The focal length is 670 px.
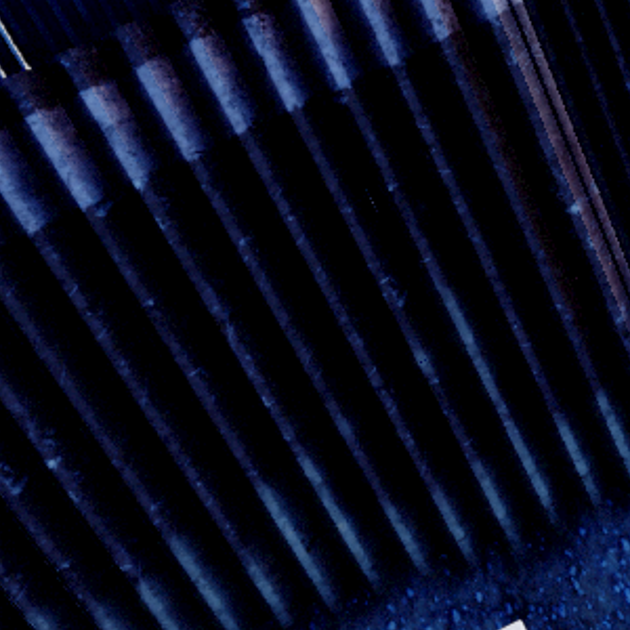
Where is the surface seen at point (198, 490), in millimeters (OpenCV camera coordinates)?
(-1039, 1636, 7425)

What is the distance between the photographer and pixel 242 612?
8.05 metres

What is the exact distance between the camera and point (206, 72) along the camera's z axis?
19.4 feet

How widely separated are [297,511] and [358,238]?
2.99 meters

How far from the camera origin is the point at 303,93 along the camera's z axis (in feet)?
19.7

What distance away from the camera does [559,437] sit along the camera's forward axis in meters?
7.16

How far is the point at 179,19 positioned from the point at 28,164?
6.13 feet

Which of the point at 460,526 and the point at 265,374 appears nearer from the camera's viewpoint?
the point at 265,374

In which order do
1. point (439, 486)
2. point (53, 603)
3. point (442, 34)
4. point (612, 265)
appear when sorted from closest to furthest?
point (442, 34) → point (612, 265) → point (439, 486) → point (53, 603)

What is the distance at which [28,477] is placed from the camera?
24.7 ft

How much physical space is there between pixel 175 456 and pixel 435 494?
8.65 feet

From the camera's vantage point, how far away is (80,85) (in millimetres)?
5999

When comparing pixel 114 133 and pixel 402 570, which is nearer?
pixel 114 133

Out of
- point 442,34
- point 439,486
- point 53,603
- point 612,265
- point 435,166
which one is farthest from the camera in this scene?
point 53,603

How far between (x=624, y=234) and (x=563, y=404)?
4.63m

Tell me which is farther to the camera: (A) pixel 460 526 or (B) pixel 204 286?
(A) pixel 460 526

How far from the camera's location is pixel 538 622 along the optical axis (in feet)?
24.1

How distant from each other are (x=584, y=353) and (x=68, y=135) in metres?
5.34

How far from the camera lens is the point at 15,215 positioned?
6.45m

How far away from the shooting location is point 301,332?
6811mm

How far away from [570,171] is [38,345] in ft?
17.1

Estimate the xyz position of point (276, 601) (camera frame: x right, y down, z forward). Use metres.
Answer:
(-0.29, 2.88, 7.89)

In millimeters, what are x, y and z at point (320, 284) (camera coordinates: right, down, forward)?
(91, -322, 6587)
